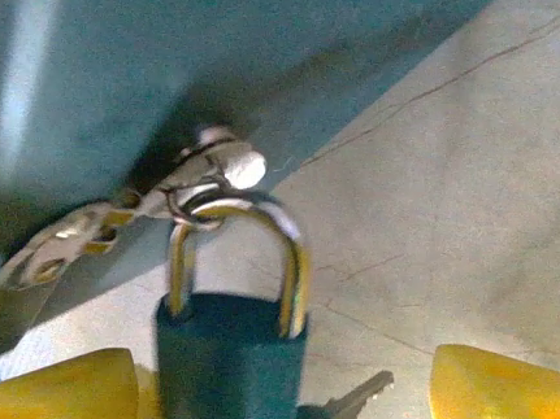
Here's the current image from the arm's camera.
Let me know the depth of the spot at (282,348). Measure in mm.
80
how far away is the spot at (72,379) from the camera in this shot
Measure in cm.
7.9
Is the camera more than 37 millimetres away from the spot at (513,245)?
Yep
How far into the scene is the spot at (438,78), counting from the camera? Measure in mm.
90
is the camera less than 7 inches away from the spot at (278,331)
Yep
